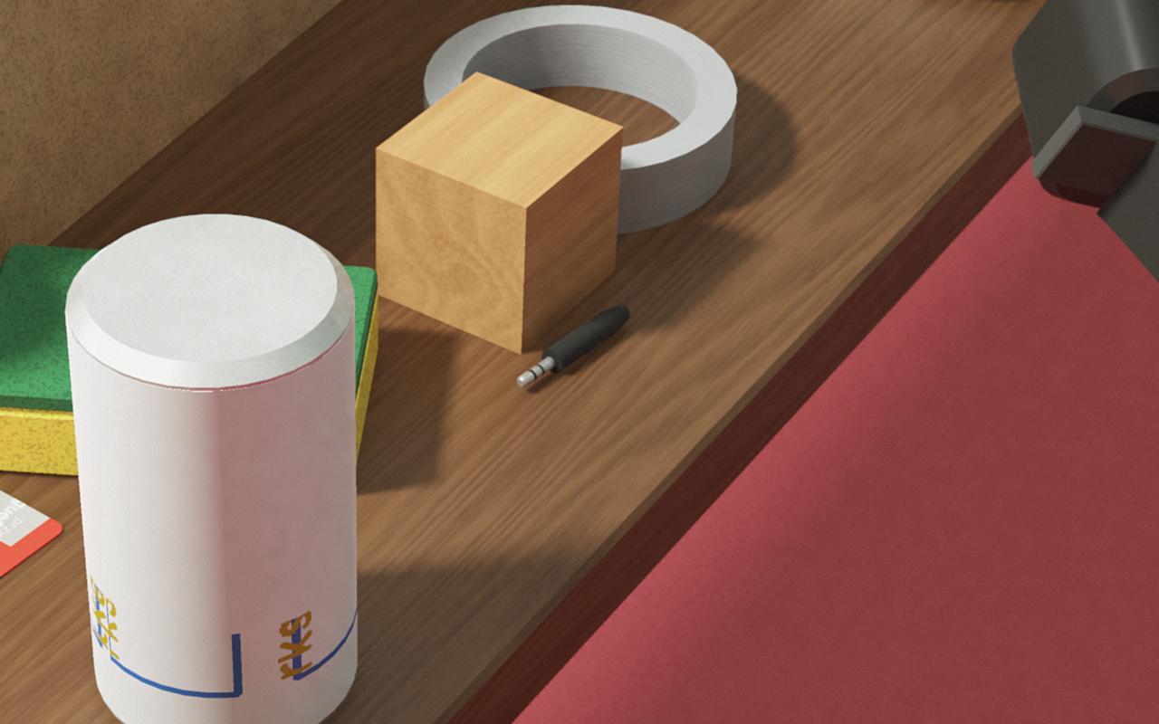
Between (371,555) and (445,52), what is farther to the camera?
(445,52)

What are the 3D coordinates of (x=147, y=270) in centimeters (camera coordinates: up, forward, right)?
(2.1, 67.2, -10.0)

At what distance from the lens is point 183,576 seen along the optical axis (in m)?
0.68

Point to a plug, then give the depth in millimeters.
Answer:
(578,343), 848 millimeters

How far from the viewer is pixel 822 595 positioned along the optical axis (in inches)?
78.89

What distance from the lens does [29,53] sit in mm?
846

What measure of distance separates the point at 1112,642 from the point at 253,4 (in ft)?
3.82

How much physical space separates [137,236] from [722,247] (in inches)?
10.43

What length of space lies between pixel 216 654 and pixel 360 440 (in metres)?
0.13

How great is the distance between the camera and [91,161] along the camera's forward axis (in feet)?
2.94

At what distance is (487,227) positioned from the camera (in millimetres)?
835

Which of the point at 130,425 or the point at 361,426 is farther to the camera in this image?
the point at 361,426

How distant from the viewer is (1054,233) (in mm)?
2367

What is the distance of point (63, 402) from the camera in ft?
2.57

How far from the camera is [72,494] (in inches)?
31.31

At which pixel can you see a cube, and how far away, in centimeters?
(497, 211), 82.9 centimeters

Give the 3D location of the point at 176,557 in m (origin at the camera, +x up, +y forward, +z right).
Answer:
(-0.045, 0.675, -0.094)

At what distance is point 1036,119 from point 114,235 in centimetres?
30.9

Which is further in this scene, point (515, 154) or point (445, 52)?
point (445, 52)
